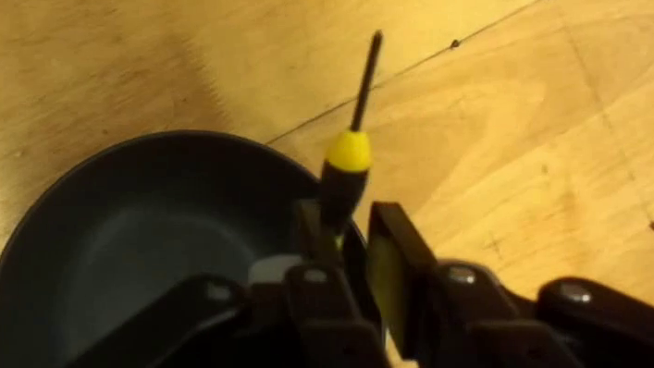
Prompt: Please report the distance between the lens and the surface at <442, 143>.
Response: Maybe 0.395 m.

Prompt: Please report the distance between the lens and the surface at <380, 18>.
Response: Maybe 0.379 m.

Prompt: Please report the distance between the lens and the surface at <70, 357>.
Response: Maybe 0.319 m.

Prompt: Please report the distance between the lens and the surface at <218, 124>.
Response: Maybe 0.352 m.

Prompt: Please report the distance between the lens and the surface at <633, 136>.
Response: Maybe 0.436 m.

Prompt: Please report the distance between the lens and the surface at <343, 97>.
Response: Maybe 0.374 m.

